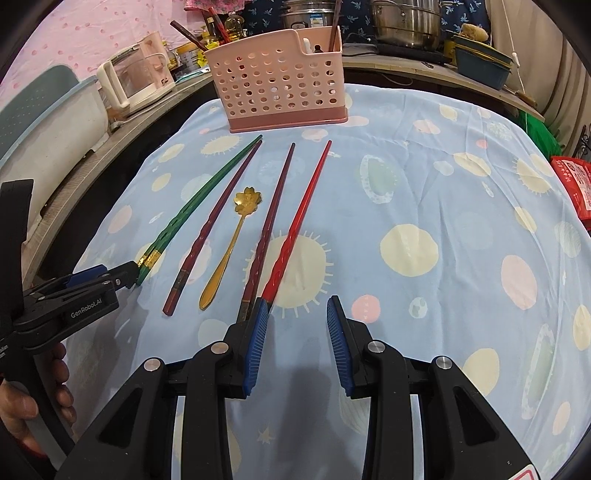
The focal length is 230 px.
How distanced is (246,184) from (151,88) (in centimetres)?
58.8

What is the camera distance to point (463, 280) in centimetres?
13.1

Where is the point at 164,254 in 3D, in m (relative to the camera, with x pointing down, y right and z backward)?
(0.006, -0.127, -0.194)

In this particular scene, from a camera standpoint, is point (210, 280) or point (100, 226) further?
point (100, 226)

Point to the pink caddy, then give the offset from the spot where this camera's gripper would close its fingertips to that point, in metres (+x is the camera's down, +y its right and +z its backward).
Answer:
[277,81], offset (-0.255, -0.027, -0.113)

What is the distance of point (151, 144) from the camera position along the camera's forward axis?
1.743 feet

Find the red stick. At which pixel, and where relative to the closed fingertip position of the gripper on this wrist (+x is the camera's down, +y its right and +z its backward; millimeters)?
(296, 229), offset (-52, -2, -53)

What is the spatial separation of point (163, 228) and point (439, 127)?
380 millimetres

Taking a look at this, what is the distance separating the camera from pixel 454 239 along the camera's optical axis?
0.151m

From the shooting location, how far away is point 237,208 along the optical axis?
208 mm

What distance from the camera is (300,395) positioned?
0.113 meters

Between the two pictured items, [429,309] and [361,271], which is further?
[361,271]

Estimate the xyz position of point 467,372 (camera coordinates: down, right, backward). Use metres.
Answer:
(0.076, 0.105, -0.096)

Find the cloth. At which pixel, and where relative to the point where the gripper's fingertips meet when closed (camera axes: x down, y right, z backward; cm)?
[443,185], offset (-9.8, 14.2, -5.5)

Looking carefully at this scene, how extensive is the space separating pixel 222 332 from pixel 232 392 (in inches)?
3.27

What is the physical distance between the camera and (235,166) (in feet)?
0.837

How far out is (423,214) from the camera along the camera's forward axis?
0.170 m

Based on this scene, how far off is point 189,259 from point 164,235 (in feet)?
0.175

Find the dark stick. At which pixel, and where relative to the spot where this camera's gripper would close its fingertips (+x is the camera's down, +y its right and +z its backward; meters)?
[268, 222], offset (-0.059, -0.025, -0.063)

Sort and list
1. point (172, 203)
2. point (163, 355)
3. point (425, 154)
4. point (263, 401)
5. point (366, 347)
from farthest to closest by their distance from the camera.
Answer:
point (172, 203)
point (425, 154)
point (163, 355)
point (263, 401)
point (366, 347)

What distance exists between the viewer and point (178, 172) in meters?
0.275
